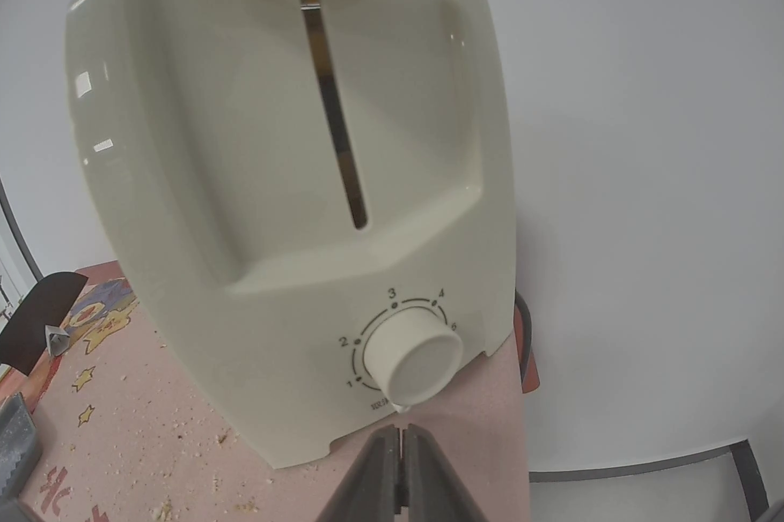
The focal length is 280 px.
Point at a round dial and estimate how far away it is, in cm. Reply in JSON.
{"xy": [409, 363], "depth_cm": 7.9}
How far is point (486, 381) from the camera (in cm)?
12.0
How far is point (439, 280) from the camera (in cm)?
8.7
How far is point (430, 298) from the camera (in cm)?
8.7
